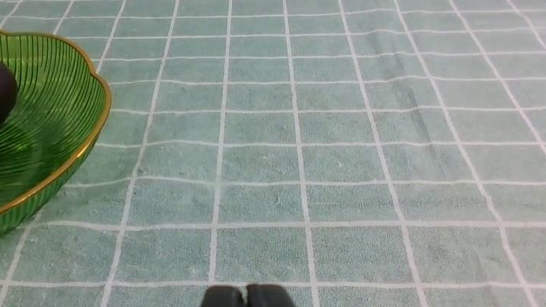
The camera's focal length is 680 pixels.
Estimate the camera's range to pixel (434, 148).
41 cm
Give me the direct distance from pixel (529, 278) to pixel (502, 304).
2 cm
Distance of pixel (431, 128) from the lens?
43 cm
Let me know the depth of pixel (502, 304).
31 cm
